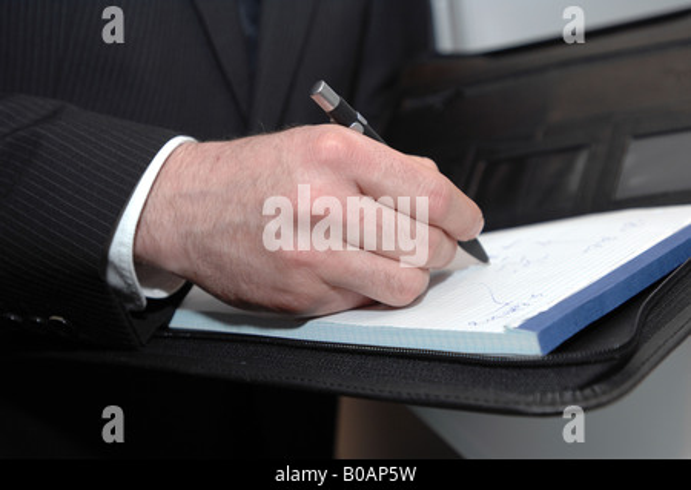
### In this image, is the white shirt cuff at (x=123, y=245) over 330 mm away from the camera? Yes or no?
Yes.

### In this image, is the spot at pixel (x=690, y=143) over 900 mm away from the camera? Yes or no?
No.

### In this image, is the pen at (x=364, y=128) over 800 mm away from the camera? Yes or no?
No.

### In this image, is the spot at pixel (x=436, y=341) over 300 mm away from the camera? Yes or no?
Yes.

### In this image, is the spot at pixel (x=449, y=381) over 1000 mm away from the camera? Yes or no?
No.

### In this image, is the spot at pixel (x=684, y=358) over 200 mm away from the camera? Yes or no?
Yes.

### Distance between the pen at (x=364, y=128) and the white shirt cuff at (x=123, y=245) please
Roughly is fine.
130 mm.

